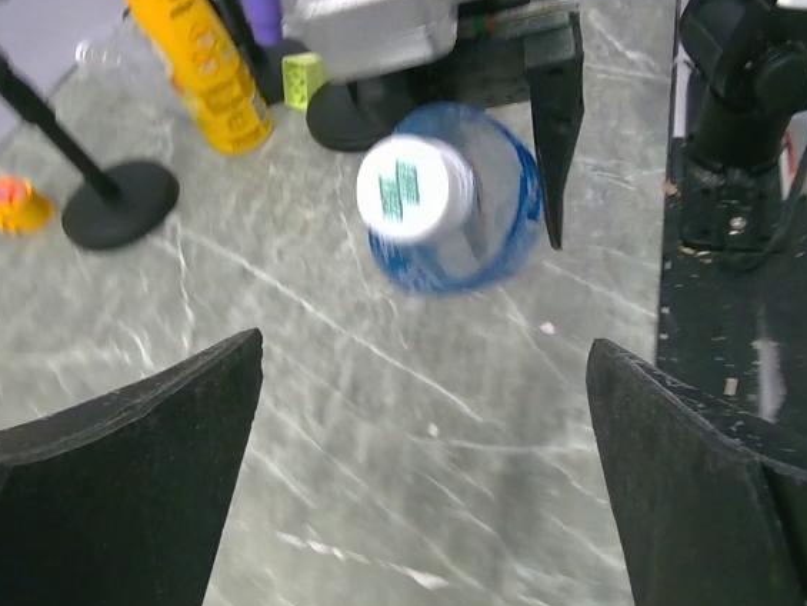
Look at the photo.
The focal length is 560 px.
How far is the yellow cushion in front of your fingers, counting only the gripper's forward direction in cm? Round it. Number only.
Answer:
Not in view.
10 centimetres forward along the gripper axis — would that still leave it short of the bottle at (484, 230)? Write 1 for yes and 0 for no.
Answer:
0
